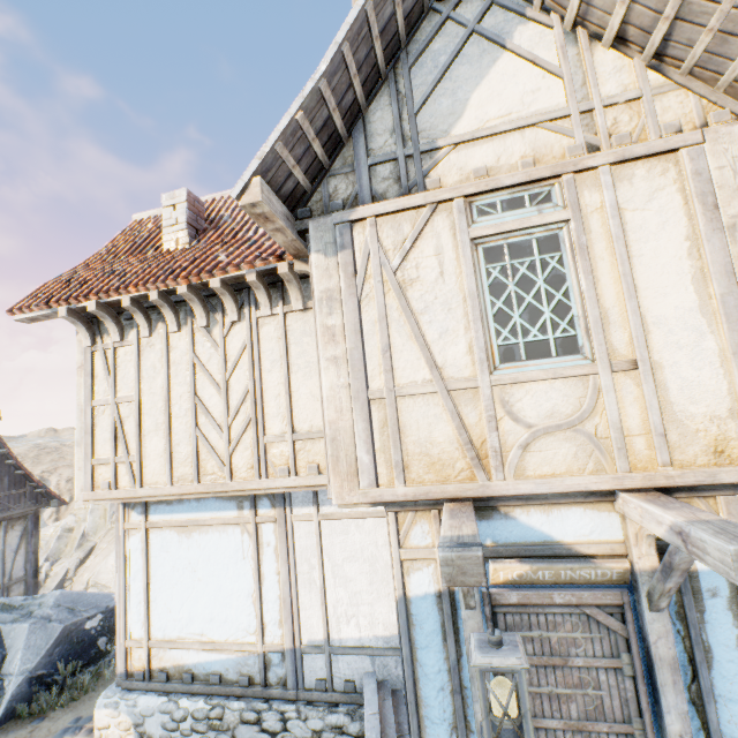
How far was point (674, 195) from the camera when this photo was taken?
3.27 meters

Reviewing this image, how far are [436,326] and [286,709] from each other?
562 centimetres

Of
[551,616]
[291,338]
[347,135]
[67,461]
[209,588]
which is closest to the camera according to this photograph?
[551,616]

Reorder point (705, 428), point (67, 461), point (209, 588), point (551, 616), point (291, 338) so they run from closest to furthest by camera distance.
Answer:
point (705, 428) < point (551, 616) < point (291, 338) < point (209, 588) < point (67, 461)

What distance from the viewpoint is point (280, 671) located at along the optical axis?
5.33 meters

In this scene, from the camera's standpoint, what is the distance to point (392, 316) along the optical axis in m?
3.72

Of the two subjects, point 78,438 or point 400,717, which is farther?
point 78,438

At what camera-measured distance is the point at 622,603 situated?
312 cm

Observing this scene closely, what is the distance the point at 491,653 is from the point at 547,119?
15.2 ft

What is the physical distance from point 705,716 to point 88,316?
8698mm

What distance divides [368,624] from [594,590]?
3.20 m

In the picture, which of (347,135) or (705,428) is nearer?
(705,428)

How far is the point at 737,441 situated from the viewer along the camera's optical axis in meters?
2.97

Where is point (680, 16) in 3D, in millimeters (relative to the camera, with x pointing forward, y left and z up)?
(3193, -2699, 3049)

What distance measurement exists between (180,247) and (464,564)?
22.2ft

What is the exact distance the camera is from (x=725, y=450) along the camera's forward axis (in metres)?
2.98

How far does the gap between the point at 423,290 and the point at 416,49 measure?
2877 mm

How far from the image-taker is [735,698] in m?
2.95

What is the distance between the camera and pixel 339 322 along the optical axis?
384 cm

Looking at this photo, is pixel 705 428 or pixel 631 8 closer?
pixel 705 428

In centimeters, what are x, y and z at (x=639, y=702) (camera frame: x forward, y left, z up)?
(304, -223, -275)

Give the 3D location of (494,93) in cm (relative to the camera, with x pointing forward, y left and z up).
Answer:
(396, -134, 295)

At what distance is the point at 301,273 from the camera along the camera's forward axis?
5238 mm
